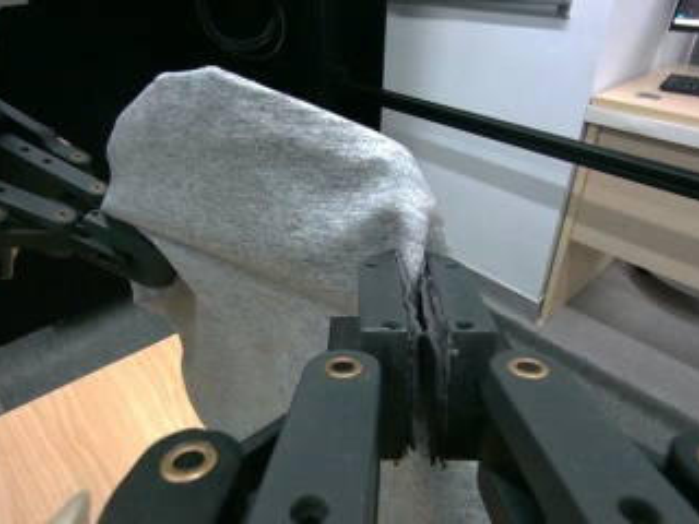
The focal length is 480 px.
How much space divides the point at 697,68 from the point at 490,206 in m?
0.779

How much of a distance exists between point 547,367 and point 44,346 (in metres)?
1.733

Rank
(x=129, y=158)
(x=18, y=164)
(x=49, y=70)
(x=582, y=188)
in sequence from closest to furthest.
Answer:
(x=129, y=158), (x=18, y=164), (x=49, y=70), (x=582, y=188)

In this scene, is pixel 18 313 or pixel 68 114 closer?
pixel 68 114

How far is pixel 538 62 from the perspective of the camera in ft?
3.996

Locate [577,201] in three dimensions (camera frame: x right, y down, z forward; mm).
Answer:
(648, -171, 1318)

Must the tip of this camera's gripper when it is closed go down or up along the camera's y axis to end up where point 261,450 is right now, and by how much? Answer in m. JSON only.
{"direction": "down", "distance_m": 0.020}

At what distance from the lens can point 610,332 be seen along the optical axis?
1.480 metres

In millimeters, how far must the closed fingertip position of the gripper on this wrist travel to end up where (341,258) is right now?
27

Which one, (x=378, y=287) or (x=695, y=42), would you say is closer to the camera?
(x=378, y=287)

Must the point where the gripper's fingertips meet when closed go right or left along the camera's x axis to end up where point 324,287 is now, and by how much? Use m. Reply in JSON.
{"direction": "left", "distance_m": 0.021}

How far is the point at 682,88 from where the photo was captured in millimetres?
1200

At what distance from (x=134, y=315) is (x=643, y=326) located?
5.511 feet

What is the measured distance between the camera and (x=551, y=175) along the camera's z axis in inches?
51.86

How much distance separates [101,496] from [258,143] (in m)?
0.466

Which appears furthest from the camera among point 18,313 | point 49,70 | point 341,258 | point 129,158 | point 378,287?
point 18,313

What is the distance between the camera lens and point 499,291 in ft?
5.298

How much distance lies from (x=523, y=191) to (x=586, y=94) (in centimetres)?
32.8

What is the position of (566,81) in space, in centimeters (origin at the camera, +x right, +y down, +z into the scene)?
(55.3, -45.9, 118.0)

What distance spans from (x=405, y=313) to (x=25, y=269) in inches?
63.09

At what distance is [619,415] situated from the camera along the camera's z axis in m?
1.217

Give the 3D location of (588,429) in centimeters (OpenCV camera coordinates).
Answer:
(2.9, 2.0, 5.6)

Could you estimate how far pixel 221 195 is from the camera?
0.539 ft

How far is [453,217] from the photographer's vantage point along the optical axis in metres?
1.654

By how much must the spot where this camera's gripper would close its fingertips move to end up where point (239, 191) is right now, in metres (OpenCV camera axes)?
(-0.050, -0.030, 0.047)

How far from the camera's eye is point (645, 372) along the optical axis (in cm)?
133.4

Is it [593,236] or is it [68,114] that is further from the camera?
[593,236]
